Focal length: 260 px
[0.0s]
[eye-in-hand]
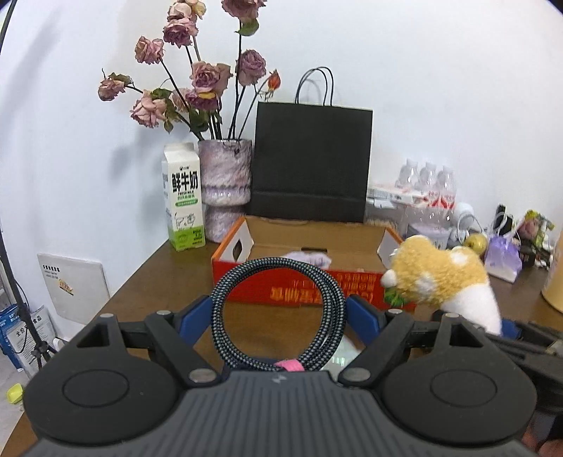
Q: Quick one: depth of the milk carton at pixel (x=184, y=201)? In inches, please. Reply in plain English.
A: I'd estimate 21.1 inches.
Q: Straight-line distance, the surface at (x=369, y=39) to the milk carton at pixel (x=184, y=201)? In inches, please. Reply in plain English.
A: Roughly 24.9 inches.
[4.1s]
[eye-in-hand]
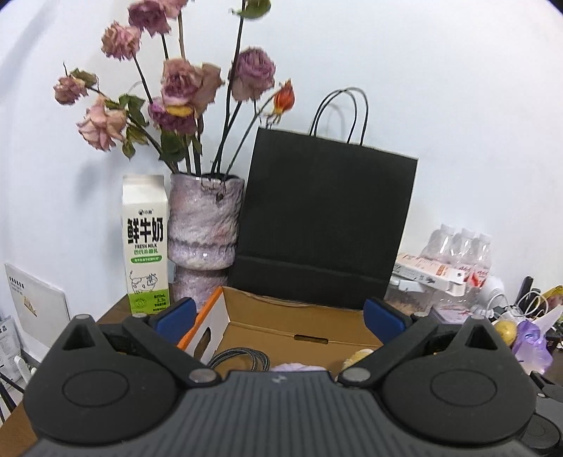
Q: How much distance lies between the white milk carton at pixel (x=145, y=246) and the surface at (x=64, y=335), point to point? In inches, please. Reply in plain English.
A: Best guess: 13.1 inches.
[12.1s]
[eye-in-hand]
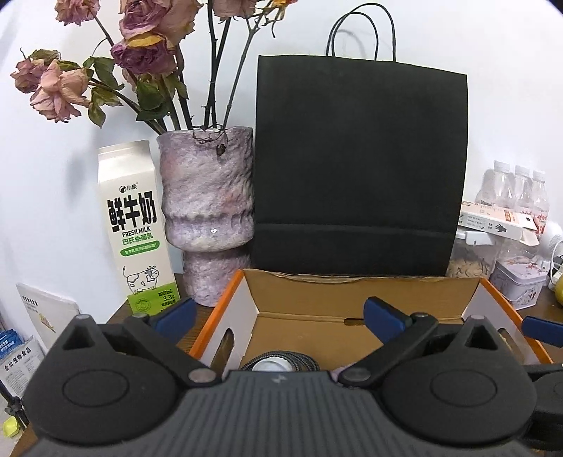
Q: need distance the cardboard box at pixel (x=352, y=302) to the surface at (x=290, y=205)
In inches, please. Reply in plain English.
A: My estimate is 5.7 inches.
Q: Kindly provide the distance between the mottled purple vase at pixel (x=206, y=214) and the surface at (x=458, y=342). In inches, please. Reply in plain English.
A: Just about 10.8 inches.
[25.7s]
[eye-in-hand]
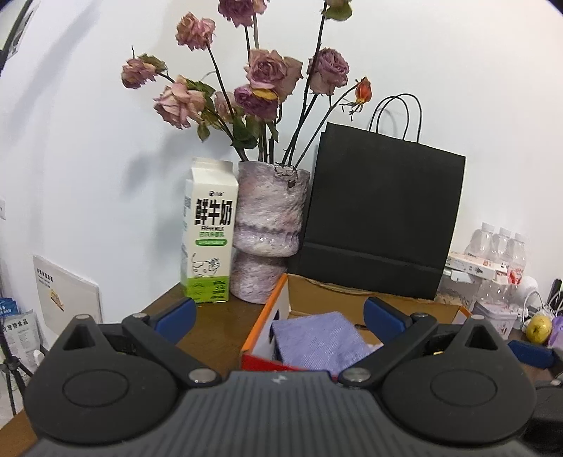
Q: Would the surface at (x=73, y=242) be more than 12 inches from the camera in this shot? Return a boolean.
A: True
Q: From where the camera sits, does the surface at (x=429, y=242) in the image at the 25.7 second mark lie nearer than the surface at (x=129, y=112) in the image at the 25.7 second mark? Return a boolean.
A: True
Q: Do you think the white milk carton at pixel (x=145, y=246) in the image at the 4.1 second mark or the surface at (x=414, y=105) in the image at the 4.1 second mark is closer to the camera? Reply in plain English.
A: I'd say the white milk carton at pixel (x=145, y=246) in the image at the 4.1 second mark.
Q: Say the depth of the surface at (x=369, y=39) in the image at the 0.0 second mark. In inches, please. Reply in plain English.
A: I'd estimate 20.8 inches.
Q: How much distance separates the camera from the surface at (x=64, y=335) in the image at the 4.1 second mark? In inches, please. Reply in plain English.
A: Roughly 2.5 inches.
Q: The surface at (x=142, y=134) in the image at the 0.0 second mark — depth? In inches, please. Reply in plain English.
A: Close to 25.0 inches.
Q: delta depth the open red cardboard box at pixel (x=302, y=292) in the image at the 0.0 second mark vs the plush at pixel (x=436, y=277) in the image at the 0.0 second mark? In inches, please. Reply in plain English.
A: The open red cardboard box at pixel (x=302, y=292) in the image at the 0.0 second mark sits 7.4 inches further back.
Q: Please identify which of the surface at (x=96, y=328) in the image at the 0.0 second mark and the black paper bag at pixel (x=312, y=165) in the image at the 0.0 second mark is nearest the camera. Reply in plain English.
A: The surface at (x=96, y=328) in the image at the 0.0 second mark, it seems.
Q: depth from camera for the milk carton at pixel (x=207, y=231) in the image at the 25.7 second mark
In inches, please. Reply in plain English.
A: The camera is 15.5 inches from the milk carton at pixel (x=207, y=231) in the image at the 25.7 second mark.
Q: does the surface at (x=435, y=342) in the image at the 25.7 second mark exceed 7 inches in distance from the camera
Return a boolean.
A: False
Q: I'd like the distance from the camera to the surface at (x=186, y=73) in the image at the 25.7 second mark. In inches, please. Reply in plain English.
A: I'd say 20.0 inches.
